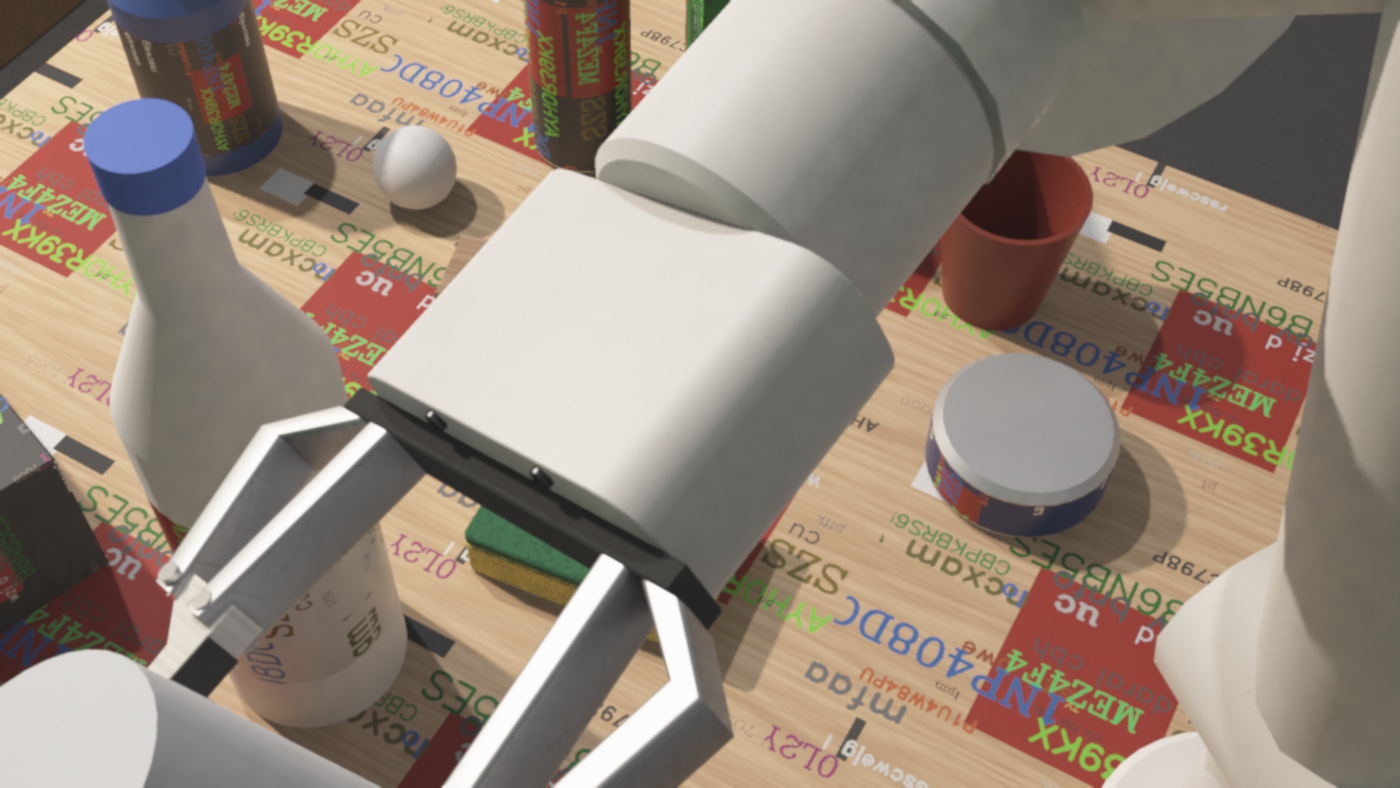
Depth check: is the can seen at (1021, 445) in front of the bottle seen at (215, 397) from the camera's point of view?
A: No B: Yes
A
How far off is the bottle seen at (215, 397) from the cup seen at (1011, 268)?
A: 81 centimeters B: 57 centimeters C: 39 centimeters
C
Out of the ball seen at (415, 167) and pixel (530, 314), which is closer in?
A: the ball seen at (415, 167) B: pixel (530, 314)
B
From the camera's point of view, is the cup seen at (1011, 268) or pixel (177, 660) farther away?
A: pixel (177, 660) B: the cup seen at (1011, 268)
B
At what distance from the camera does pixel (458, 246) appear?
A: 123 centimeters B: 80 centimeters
B
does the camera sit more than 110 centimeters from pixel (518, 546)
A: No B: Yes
A
